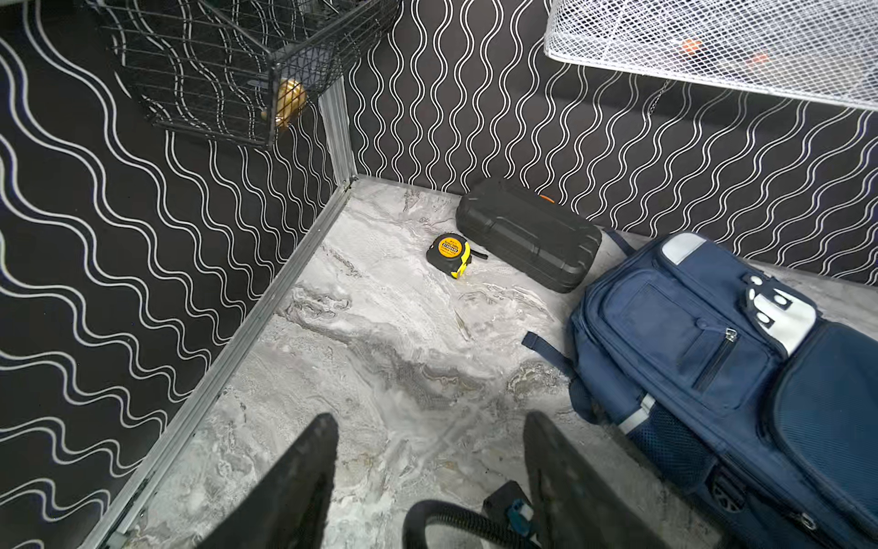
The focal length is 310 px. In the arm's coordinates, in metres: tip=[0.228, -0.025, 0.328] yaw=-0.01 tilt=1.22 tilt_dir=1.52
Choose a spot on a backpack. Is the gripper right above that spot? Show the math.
Backpack: pixel (736, 384)
Spot straight below the gripper: (406, 532)
Offset right in the picture ≈ 0.373 m
Offset up in the picture ≈ 0.118 m
Picture right, in the arm's axes = (cos(yaw), sin(yaw)) = (cos(-0.01), sin(-0.01)) = (1.000, -0.010)
Picture up, in the arm's axes = (-sin(yaw), cos(yaw)) = (0.010, 1.000)
Move = offset right * picture right + offset up * picture up = 0.373 * (1.000, -0.010) + 0.118 * (0.010, 1.000) = (0.374, 0.114) m
Target = tip + move = (0.228, -0.025) + (0.374, 0.114) = (0.602, 0.089) m
Length of the move = sqrt(0.374^2 + 0.114^2) = 0.391 m
Lined up (within 0.02 m)? 0.391 >= 0.02, so no
